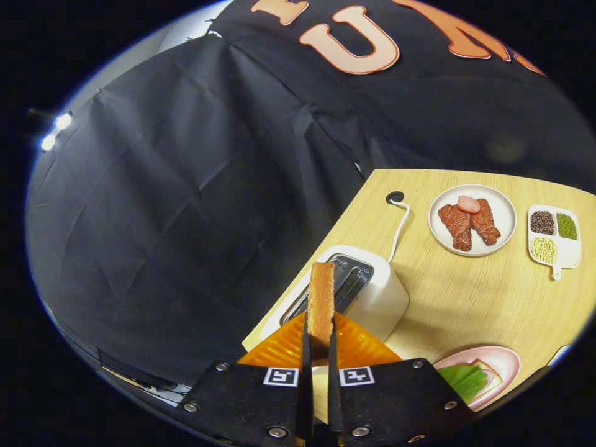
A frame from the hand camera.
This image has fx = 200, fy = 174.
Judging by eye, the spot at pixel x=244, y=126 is 76.7 centimetres from the camera.
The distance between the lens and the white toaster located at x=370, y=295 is 21.3 centimetres.
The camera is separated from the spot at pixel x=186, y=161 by 68.6 centimetres.
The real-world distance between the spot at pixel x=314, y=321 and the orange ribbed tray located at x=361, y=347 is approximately 3.7 centimetres.
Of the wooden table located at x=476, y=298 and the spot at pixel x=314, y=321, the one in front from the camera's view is the spot at pixel x=314, y=321.
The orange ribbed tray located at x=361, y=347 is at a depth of 8.5 centimetres.
